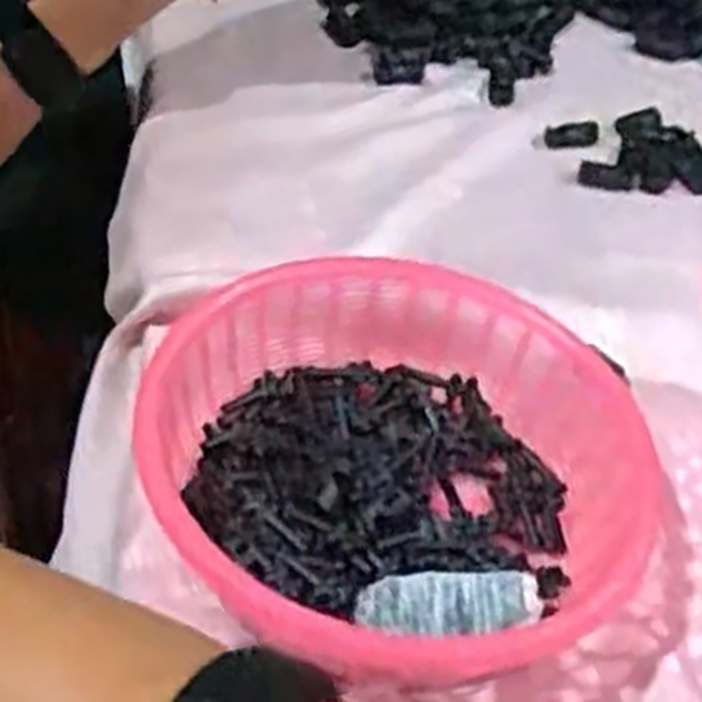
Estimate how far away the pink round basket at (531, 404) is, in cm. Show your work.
Opposite edges: (135, 470), (662, 470)
Actual size ≈ 18.7 cm
Size in the image = 662 - 135 = 527 px
Focal length ≈ 1190 px
Depth = focal length * actual size / size in the image = 1190 * 18.7 / 527 = 42.2 cm
